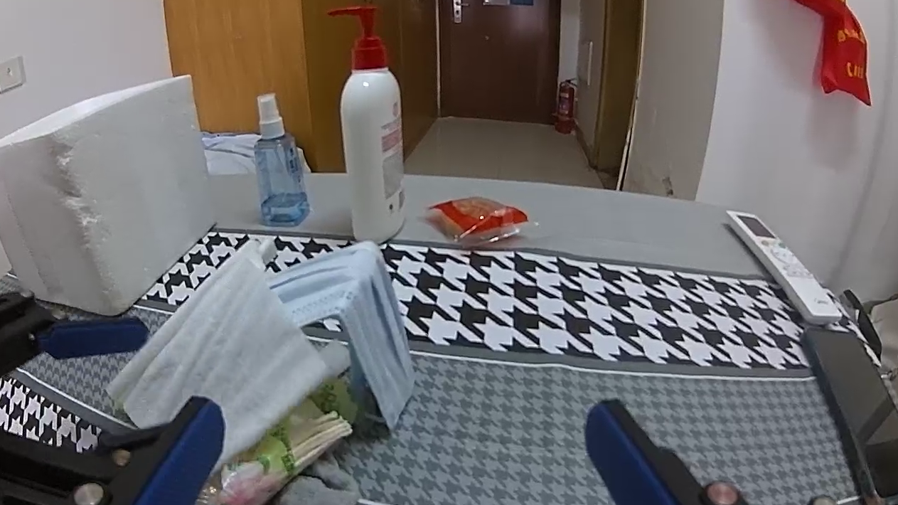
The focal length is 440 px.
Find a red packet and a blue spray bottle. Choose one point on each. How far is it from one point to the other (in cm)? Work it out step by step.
Red packet: pixel (476, 217), depth ≈ 36.2 cm
Blue spray bottle: pixel (279, 176), depth ≈ 39.5 cm
Gap across the image ≈ 18.4 cm
Depth gap = 39.5 − 36.2 = 3.3 cm
Distance = √(gap across the image² + depth gap²) = √(18.4² + 3.3²) = 18.7 cm
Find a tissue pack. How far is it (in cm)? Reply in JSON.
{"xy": [269, 461], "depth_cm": 15.8}
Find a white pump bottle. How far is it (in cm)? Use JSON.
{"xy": [373, 148], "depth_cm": 32.8}
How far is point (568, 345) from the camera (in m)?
0.26
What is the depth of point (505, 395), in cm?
23.2
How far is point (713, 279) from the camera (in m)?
0.31
